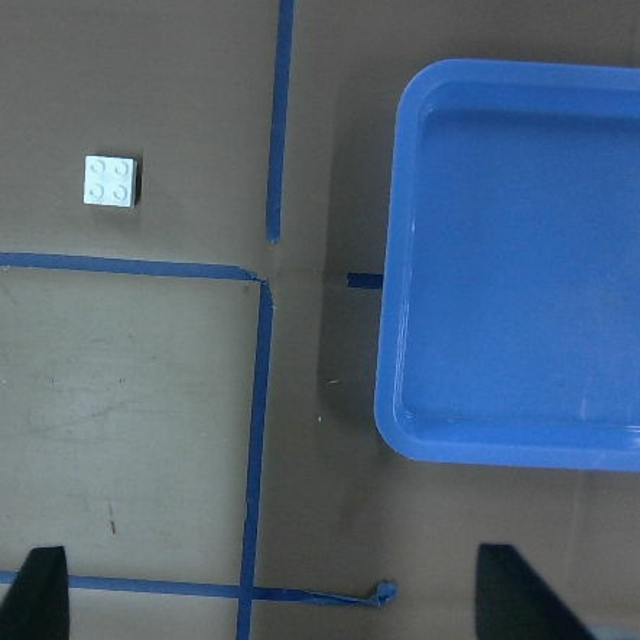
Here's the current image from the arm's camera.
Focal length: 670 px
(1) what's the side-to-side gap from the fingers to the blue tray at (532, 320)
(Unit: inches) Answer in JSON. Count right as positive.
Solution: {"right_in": 7.2}
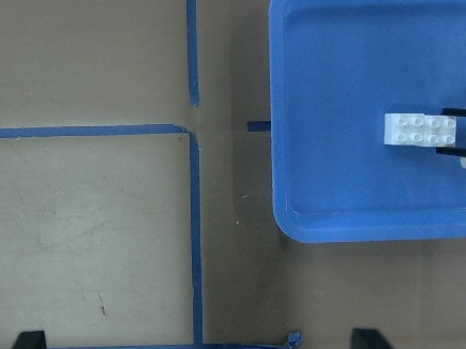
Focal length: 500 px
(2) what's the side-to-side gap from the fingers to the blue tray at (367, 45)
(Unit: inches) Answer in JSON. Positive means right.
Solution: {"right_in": 7.8}
